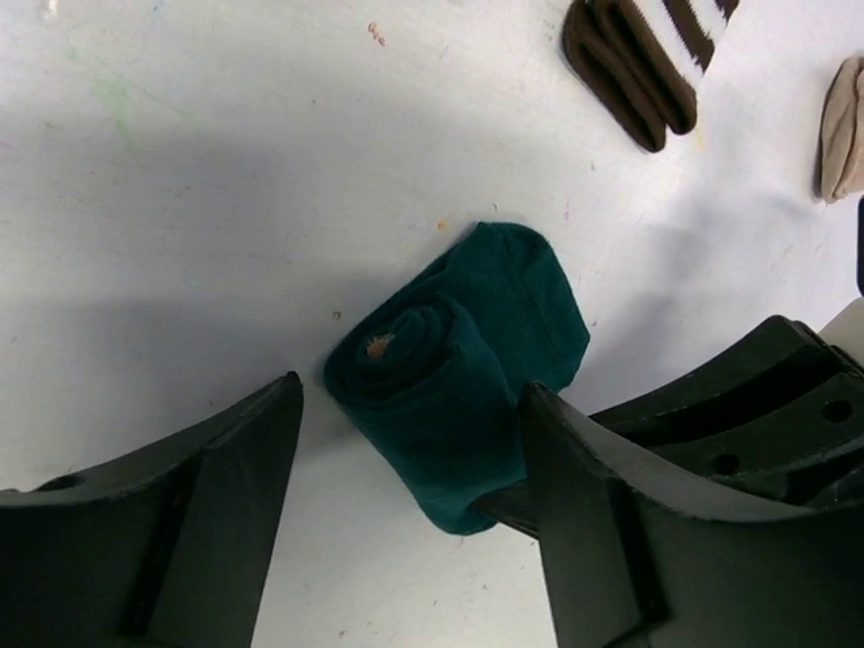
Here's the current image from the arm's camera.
Picture this frame reflected across its vertical center line. On which side of the dark teal sock at pixel (429,374), right or left, does the beige sock at pixel (841,145) land? left
With zero at the image's left edge, would a horizontal ruler reading at the beige sock at pixel (841,145) exceed one at the dark teal sock at pixel (429,374)? yes
Does a band rising from the image's bottom edge touch the beige sock at pixel (841,145) before it touches the dark teal sock at pixel (429,374)? no
If a level laser beam moves downward across the image from its top, which of the beige sock at pixel (841,145) or the dark teal sock at pixel (429,374) does it cross first? the beige sock
